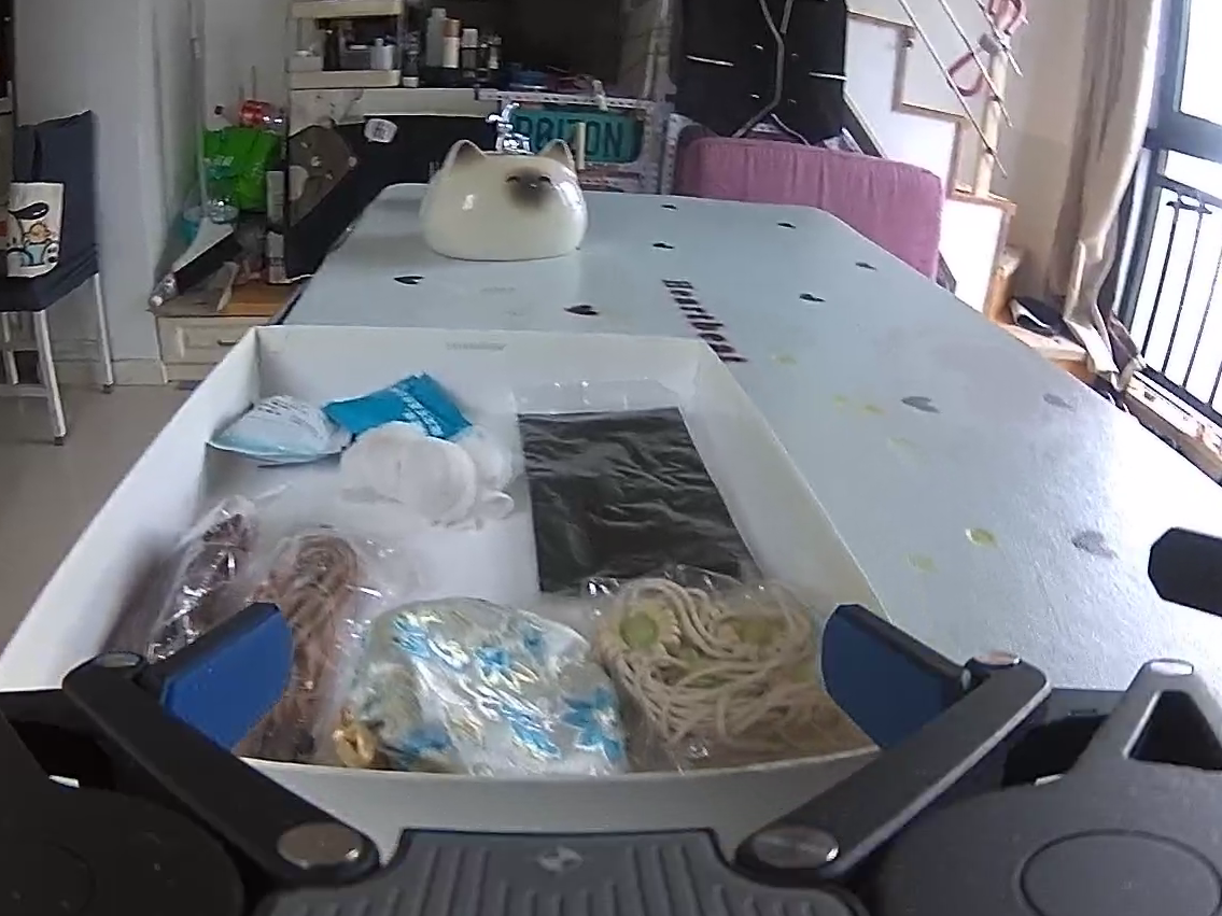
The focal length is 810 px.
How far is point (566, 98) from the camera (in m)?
1.99
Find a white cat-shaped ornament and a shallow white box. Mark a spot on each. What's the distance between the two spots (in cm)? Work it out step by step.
White cat-shaped ornament: pixel (490, 203), depth: about 77.8 cm
Shallow white box: pixel (502, 374), depth: about 46.5 cm
Gap in the image plane: about 19.1 cm
Depth gap = 77.8 - 46.5 = 31.3 cm
Total distance = sqrt(gap in the image plane^2 + depth gap^2) = sqrt(19.1^2 + 31.3^2) = 36.7 cm
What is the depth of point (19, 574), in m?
1.36
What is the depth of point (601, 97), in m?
1.99
